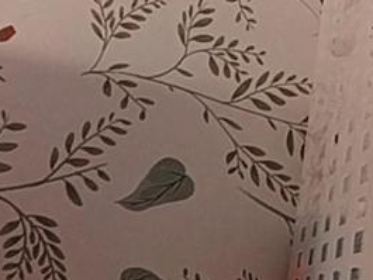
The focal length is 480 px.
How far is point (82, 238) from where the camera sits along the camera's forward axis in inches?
6.90

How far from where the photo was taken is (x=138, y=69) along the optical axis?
201 mm

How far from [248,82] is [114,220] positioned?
88 mm

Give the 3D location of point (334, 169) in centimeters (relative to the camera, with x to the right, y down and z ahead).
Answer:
(5.2, 1.1, 16.3)

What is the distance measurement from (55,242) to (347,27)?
14.2cm

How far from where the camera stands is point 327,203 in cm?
16.2

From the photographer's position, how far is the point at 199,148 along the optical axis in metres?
0.201

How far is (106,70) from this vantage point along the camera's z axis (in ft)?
0.641

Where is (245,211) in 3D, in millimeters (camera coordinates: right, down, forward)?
(25, 30, 201)

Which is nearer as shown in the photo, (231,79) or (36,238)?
(36,238)

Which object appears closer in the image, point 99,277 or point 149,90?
point 99,277

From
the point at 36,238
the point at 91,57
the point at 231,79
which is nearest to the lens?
the point at 36,238

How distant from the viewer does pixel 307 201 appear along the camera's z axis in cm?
19.1

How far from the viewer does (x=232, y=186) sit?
20.2 centimetres

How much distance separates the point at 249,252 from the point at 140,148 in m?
0.063

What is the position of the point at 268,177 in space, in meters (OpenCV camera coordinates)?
(0.036, 0.017, 0.209)

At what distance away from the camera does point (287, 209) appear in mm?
208

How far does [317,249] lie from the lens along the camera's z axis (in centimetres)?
16.1

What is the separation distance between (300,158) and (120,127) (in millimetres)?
84

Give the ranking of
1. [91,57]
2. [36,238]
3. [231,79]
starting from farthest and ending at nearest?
[231,79] > [91,57] > [36,238]

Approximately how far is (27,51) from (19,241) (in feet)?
0.240

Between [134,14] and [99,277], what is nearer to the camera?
[99,277]

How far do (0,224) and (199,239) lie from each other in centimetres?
7.8
